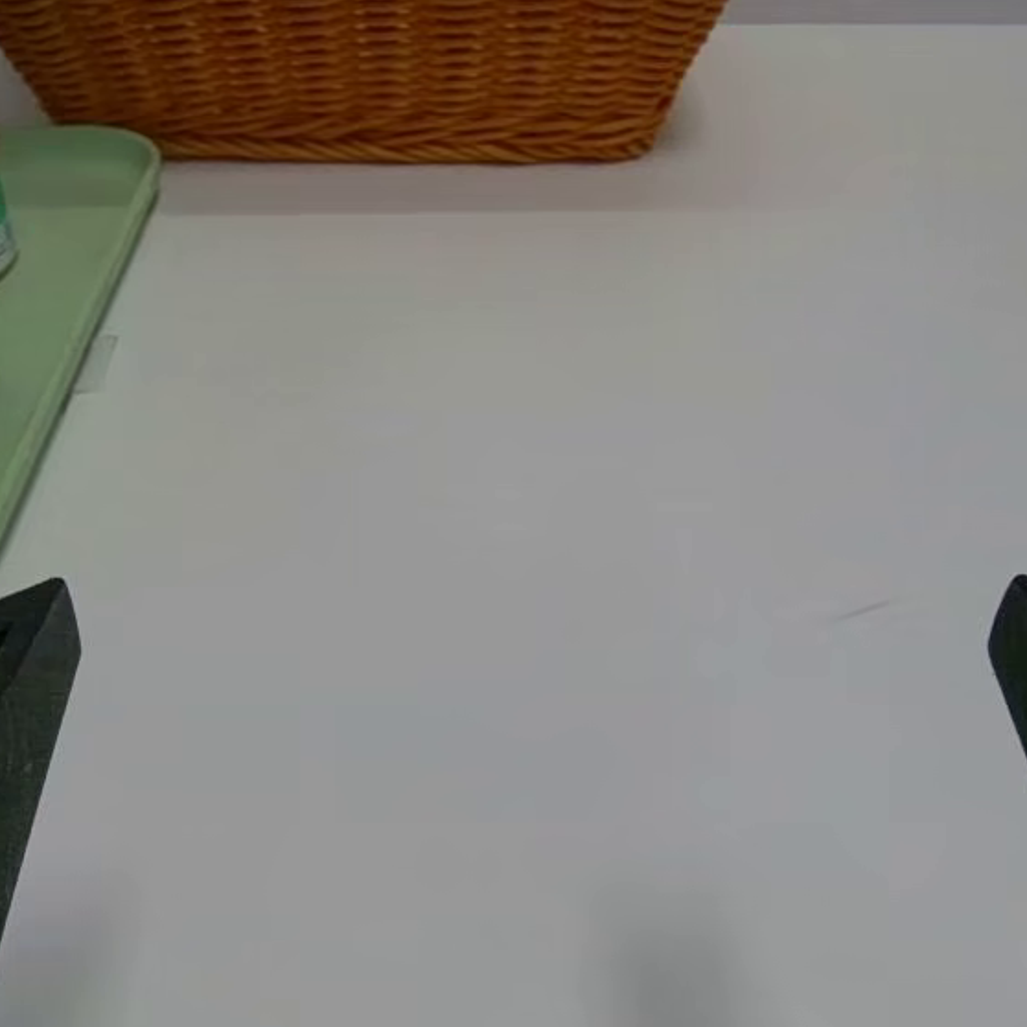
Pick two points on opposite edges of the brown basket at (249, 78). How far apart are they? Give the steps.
True size ≈ 23.3 cm
Edges: (26, 80), (680, 80)
Size in pixels = 680 − 26 = 654 px
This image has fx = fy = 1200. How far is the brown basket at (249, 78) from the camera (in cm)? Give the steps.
Distance = focal length × true size ÷ size in pixels = 1200 × 23.3 ÷ 654 = 42.8 cm
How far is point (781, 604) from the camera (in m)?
0.268
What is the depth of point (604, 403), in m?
0.330
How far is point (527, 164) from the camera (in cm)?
45.2
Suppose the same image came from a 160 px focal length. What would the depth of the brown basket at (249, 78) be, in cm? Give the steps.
Distance = focal length × true size ÷ size in pixels = 160 × 23.3 ÷ 654 = 5.7 cm
